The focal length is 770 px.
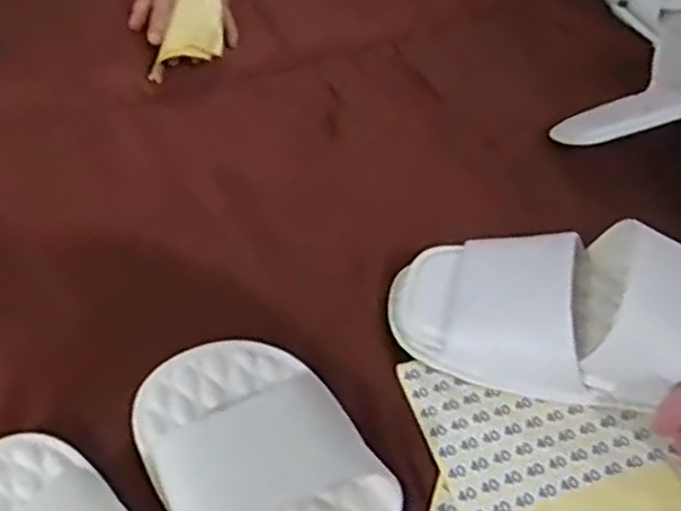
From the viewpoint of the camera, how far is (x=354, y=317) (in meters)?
0.52

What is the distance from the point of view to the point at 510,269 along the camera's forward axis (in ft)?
1.59

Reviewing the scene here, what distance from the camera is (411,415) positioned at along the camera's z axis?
463mm

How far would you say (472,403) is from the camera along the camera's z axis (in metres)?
0.47

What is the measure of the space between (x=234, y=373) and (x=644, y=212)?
329 millimetres

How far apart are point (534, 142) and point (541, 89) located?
0.815 ft

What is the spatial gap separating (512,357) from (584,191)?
18.7 centimetres

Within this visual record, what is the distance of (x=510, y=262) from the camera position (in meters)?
0.49

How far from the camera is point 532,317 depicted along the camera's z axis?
1.525 feet

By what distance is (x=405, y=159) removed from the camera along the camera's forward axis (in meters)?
0.63

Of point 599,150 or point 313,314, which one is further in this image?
point 599,150

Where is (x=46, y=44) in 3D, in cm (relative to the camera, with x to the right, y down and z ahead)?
(-30.2, -21.7, 80.8)

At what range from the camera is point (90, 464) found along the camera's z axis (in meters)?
0.45

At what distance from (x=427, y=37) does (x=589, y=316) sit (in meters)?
0.41

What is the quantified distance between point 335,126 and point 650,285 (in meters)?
0.31

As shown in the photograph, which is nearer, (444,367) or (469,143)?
(444,367)

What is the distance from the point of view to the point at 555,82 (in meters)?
0.82

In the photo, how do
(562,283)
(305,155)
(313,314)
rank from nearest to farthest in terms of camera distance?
(562,283) < (313,314) < (305,155)

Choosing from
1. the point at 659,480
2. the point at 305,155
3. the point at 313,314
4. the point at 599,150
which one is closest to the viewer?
the point at 659,480

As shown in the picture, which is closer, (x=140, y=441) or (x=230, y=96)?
(x=140, y=441)

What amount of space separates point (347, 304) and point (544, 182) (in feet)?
0.63

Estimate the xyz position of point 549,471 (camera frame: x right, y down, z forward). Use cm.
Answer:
(11.9, 12.2, 43.1)

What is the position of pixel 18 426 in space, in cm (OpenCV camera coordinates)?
(-19.2, 10.2, 46.9)
